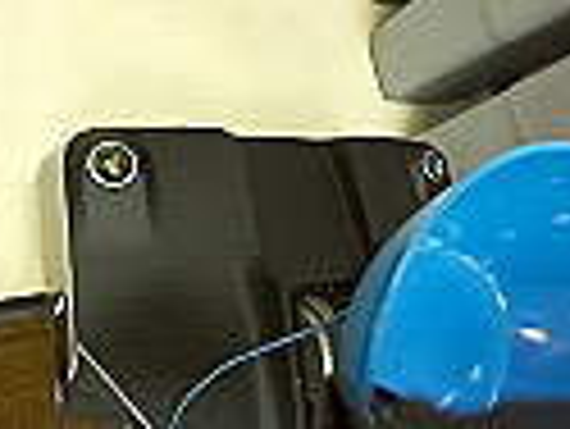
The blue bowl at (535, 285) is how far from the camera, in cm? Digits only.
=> 19.8
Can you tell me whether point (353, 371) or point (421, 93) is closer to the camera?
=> point (353, 371)
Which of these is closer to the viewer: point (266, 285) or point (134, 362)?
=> point (134, 362)
